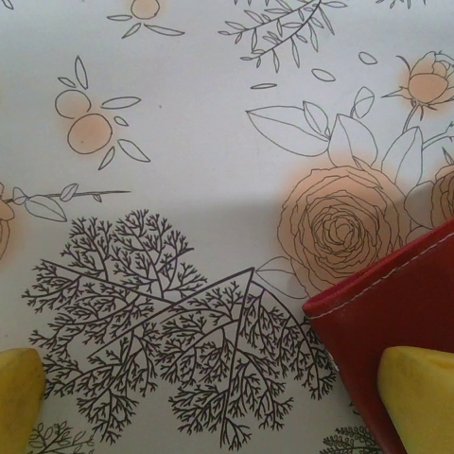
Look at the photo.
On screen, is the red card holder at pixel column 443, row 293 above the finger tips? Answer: yes
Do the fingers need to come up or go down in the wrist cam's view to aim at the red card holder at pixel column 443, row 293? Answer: up
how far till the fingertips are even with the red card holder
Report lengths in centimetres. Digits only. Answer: 0.7
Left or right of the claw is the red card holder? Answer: right
